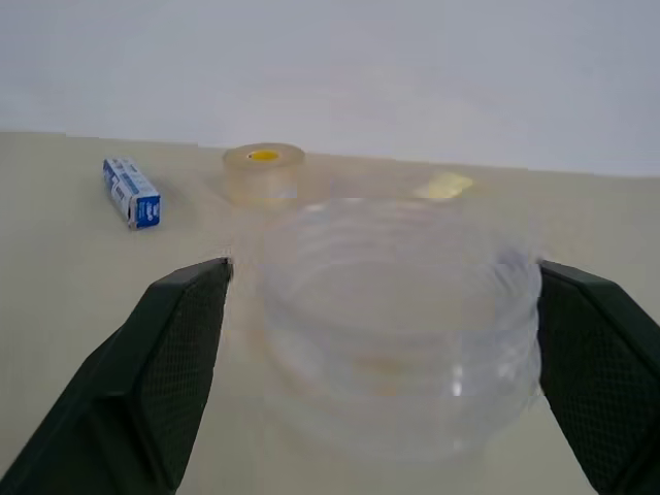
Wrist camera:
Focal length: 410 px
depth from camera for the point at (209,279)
Depth: 8.6 centimeters.
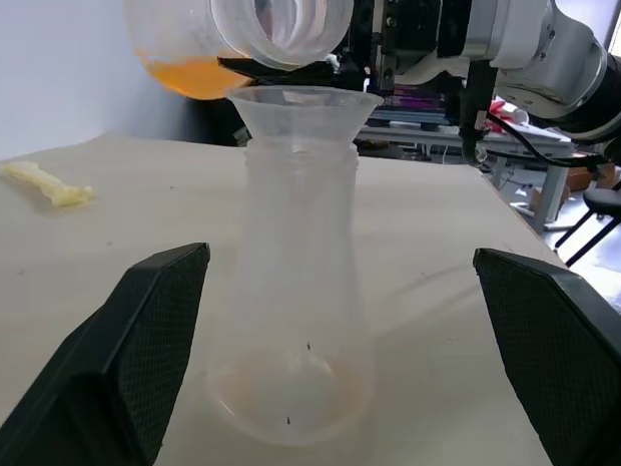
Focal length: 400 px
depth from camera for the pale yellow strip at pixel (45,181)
Depth: 49.4 centimeters.
